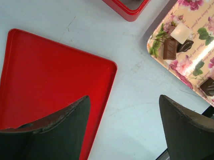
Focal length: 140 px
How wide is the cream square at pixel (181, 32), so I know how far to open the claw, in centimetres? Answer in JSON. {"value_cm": 2.8}
